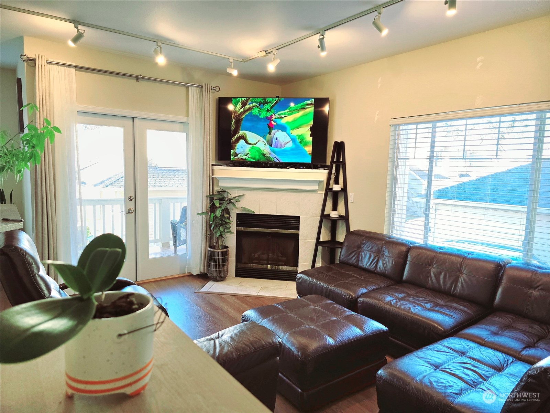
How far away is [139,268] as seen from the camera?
4340 mm

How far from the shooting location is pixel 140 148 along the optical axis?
13.8 ft

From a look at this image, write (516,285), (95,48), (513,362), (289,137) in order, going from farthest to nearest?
(289,137), (95,48), (516,285), (513,362)

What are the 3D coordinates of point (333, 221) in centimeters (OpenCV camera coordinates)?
(79, 20, 452)

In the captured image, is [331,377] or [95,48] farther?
[95,48]

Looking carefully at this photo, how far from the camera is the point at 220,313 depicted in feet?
11.5

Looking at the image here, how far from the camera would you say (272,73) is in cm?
457

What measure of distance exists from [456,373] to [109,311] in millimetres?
1752

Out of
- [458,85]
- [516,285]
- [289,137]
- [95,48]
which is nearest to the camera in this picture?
[516,285]

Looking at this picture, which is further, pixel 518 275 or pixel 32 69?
pixel 32 69

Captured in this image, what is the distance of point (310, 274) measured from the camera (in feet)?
11.2

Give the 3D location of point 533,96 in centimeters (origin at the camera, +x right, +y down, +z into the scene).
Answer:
(208, -88, 270)

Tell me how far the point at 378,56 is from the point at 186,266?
3589 mm

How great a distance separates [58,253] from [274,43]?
316 cm

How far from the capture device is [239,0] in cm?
254

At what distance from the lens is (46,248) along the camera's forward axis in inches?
138

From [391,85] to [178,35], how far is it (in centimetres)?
230

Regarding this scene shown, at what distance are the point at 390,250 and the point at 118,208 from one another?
320 centimetres

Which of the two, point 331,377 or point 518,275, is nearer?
point 331,377

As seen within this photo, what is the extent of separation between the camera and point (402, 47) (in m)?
3.43

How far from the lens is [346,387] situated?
2.19 meters

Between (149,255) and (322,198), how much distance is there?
240cm

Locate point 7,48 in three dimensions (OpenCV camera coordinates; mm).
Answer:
(-2910, -1721, 3656)
